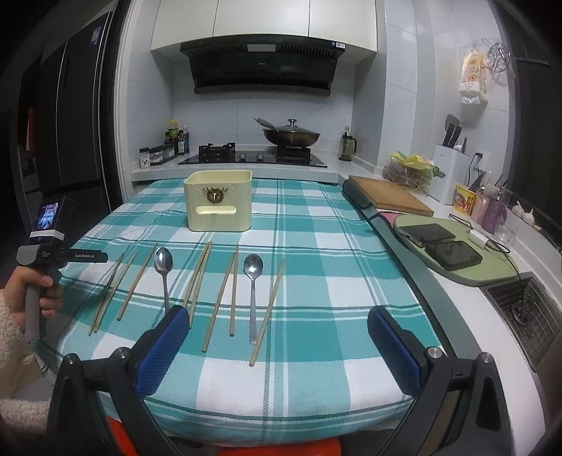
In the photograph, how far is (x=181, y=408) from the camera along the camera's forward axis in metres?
0.173

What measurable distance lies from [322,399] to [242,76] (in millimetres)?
1484

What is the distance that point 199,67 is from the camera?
921mm

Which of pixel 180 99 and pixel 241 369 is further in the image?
pixel 180 99

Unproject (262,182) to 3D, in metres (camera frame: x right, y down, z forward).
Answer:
(-0.062, -0.257, 0.894)

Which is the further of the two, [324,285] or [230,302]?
[324,285]

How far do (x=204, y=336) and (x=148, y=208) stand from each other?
554mm

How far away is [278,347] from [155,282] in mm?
250

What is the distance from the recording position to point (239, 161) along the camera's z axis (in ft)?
3.287

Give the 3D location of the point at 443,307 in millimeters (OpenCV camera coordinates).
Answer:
(273, 107, 266)

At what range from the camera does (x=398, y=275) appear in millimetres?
400

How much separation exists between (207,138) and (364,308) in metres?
1.476

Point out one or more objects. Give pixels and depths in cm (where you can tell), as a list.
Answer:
- cream utensil holder box [219,200]: 47.6 cm
- wok [292,137]: 100.6 cm
- sink [527,316]
- wooden cutting board [390,195]: 62.1 cm
- teal checked tablecloth [316,246]: 48.6 cm
- fridge [70,140]

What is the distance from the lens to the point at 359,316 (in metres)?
0.310

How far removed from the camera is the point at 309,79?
1043mm

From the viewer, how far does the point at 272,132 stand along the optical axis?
1.006m

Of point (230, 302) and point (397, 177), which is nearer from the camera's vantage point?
point (230, 302)

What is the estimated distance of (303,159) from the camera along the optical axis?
1102 mm
